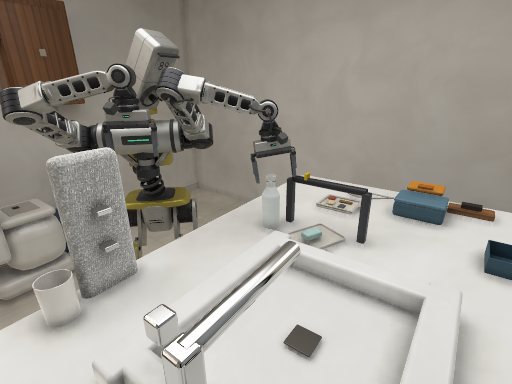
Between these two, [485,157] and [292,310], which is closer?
[292,310]

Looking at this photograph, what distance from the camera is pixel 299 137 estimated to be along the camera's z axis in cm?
288.7

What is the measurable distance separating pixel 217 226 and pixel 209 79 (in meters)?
2.775

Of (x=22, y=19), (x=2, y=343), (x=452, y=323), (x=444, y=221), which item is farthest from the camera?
(x=22, y=19)

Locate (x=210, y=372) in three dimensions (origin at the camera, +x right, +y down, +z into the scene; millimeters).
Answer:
(-74, 294, 476)

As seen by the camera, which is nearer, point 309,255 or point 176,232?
point 309,255

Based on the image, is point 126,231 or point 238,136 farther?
point 238,136

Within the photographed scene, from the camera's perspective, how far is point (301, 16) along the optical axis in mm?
2535

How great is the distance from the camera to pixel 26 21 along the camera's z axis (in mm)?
2045

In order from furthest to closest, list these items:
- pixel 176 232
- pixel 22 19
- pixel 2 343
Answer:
pixel 22 19
pixel 176 232
pixel 2 343

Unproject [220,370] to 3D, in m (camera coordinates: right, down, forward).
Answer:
(-0.058, 0.292, 0.479)

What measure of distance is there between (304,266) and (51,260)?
2.169 meters

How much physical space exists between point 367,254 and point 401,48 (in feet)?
6.497

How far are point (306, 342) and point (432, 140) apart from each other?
2214 millimetres

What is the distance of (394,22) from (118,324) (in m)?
2.528

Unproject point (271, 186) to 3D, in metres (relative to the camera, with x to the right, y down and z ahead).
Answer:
(0.050, -0.018, 0.942)

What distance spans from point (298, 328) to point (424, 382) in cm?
21.1

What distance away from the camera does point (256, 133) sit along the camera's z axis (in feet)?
10.447

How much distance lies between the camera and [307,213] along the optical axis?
1.092 m

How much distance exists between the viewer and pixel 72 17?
245.4 cm

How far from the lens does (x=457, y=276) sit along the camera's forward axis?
0.731 metres

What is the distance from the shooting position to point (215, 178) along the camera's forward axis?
378.2 centimetres

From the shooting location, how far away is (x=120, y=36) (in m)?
2.796
